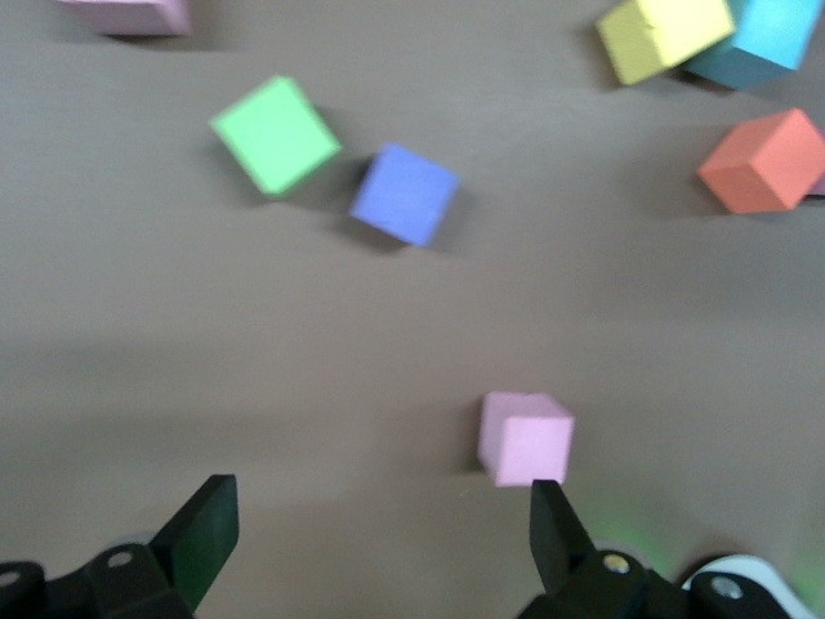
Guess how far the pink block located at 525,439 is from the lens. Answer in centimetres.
40.6 centimetres

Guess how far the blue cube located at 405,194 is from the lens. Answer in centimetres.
36.9 centimetres

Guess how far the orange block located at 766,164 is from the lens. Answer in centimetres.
40.5 centimetres

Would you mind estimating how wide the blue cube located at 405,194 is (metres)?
0.063 metres

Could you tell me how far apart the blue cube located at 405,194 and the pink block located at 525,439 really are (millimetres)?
216 millimetres

